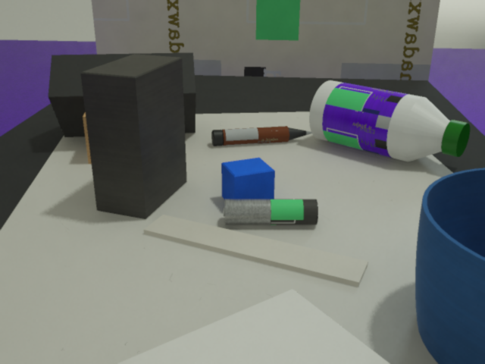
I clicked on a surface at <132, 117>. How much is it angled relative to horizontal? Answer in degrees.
90

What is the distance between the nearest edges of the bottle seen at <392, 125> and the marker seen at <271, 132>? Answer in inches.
0.2

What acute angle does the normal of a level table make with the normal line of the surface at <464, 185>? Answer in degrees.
89

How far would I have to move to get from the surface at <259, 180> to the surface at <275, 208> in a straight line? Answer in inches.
1.3

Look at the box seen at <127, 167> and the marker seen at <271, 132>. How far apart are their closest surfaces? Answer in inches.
3.3

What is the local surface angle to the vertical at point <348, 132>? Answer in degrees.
13

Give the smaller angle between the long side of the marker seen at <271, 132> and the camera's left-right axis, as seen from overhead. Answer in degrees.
10

